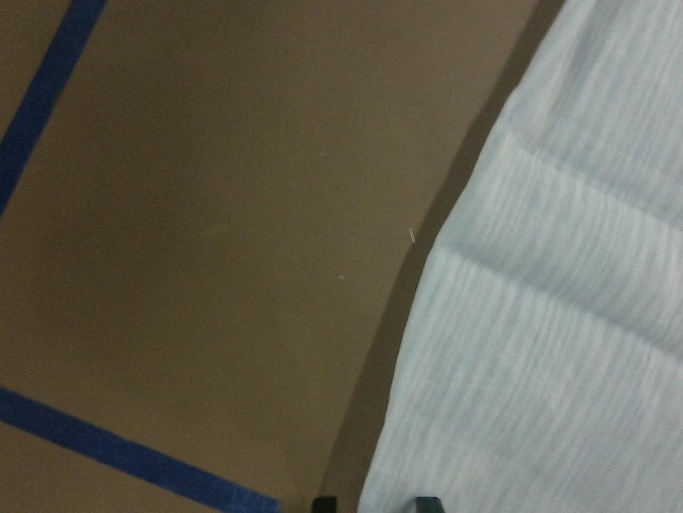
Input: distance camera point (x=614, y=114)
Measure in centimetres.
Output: 16.8 centimetres
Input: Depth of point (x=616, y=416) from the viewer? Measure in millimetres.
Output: 165 millimetres
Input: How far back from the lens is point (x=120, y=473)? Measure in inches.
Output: 6.1 inches
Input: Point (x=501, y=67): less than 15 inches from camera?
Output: Yes
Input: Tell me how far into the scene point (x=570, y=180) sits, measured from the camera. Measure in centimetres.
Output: 16.6 centimetres
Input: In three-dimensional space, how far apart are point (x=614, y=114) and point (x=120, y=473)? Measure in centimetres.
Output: 20.0 centimetres
